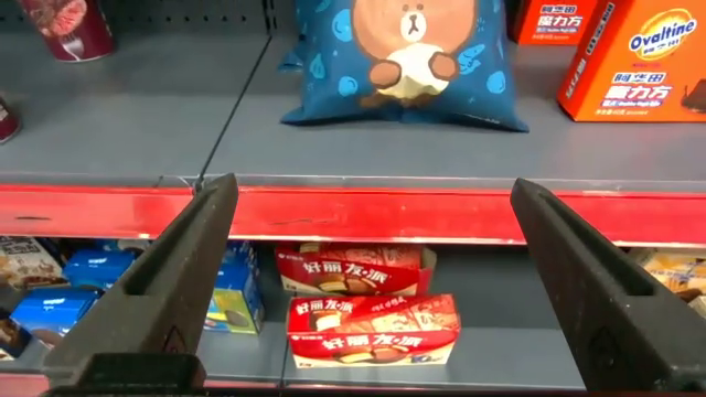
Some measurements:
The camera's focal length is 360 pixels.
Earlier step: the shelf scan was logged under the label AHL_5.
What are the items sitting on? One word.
Shelves
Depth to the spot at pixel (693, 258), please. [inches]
21.7 inches.
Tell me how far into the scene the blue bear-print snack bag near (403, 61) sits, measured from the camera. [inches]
10.0 inches.
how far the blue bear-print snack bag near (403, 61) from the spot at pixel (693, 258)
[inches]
23.7 inches.
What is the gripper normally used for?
It is used to grasp and hold objects.
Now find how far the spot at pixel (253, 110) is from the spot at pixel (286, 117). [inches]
1.6 inches.
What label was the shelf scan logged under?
AHL_5
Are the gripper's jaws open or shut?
The gripper's jaws are open.
